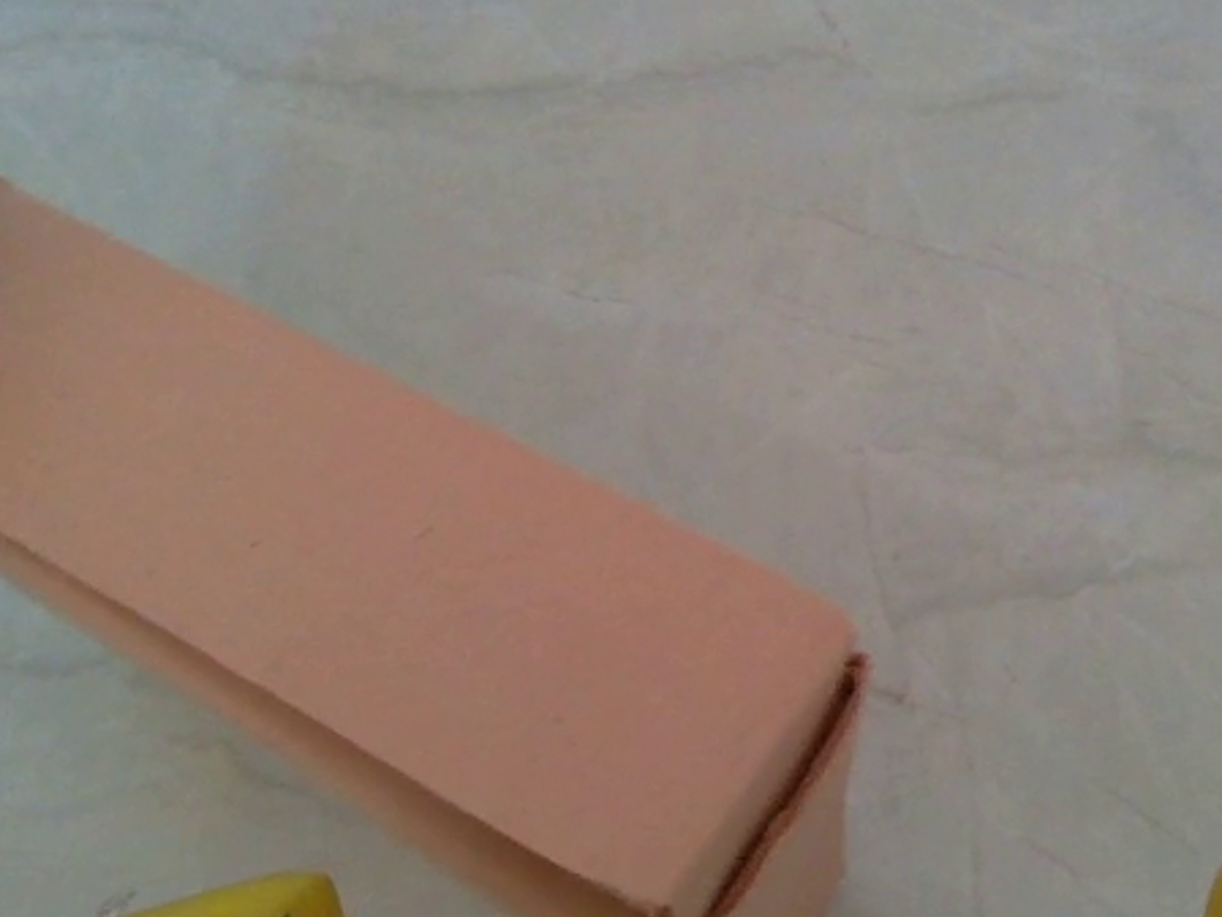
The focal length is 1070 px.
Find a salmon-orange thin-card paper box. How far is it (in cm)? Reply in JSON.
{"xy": [578, 697], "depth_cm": 11.1}
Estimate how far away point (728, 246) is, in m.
0.271
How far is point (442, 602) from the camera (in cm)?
11.7
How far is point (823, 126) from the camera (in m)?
0.288
